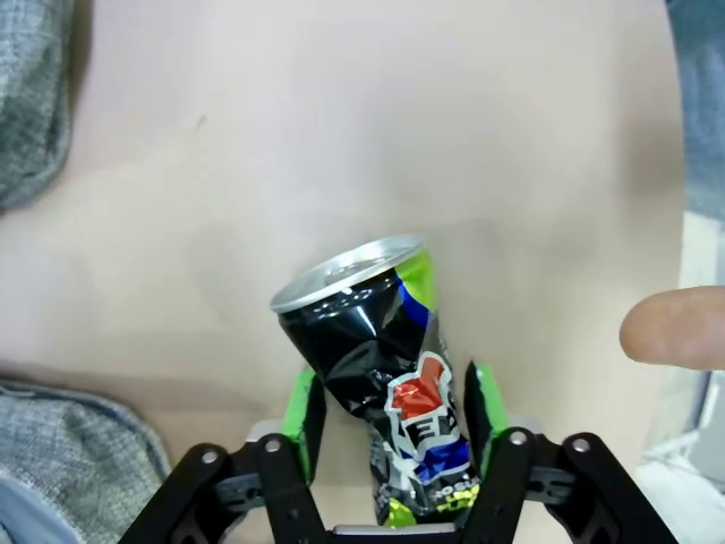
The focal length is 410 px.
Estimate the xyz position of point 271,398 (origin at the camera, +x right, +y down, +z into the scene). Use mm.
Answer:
(-36, 47, 162)

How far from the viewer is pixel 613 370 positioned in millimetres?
163

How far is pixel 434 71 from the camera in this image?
13.4cm

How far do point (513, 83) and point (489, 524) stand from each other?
5.59 inches

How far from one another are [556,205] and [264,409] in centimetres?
14.2

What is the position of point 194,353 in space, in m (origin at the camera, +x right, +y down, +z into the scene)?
(-0.067, 0.028, 0.157)

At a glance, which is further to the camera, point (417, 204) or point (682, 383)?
point (682, 383)

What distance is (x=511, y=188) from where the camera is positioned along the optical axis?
144 millimetres

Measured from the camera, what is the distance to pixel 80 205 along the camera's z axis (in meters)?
0.142

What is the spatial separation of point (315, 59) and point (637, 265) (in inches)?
6.09

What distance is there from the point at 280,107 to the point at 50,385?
17.0cm

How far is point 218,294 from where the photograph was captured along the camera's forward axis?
152 mm

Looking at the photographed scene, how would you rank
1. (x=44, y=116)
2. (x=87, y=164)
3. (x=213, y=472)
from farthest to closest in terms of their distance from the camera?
1. (x=87, y=164)
2. (x=44, y=116)
3. (x=213, y=472)

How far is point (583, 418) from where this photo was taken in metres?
0.168

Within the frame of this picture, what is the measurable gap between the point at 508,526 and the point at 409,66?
14.2 cm

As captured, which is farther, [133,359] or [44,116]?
[133,359]

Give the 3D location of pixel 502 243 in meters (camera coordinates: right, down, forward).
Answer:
(0.053, -0.015, 0.149)

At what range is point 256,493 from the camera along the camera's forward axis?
97 mm

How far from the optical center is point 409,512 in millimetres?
115

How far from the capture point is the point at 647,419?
0.559 ft

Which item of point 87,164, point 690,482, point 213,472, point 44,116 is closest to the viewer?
point 213,472

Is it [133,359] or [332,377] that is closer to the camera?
[332,377]

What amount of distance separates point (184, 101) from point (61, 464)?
0.140 metres
